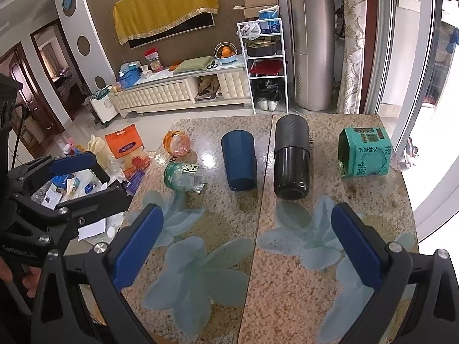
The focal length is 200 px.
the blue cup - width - 7 centimetres
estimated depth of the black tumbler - 37 centimetres
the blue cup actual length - 13 centimetres
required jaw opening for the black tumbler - 7 centimetres
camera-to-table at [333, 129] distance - 50 centimetres
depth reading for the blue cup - 40 centimetres
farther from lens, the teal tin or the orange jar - the orange jar
